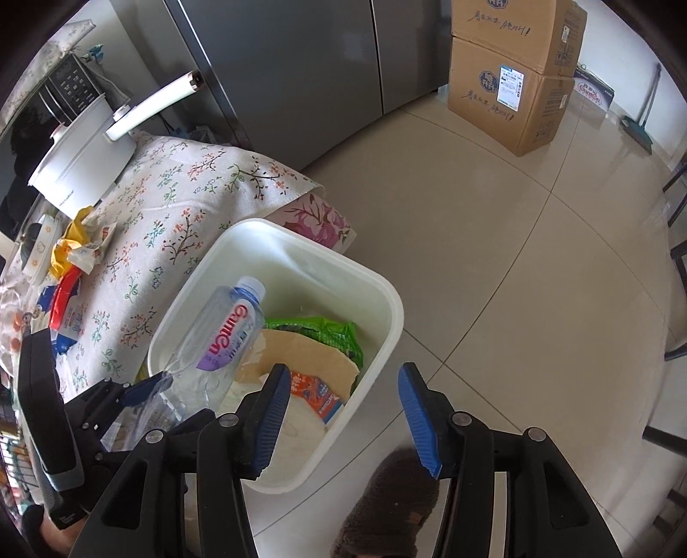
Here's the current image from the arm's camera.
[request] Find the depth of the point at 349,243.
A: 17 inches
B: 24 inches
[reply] A
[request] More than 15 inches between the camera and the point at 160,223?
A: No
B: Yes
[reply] A
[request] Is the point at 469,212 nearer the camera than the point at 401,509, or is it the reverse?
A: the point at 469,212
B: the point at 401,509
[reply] B
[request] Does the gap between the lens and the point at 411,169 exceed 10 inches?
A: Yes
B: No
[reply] A
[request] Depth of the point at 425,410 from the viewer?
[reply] 3 inches
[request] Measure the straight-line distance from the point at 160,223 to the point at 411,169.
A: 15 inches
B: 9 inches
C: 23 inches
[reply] C
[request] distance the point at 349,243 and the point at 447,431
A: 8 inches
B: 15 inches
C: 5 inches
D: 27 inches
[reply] B
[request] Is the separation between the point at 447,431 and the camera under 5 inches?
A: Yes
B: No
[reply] A
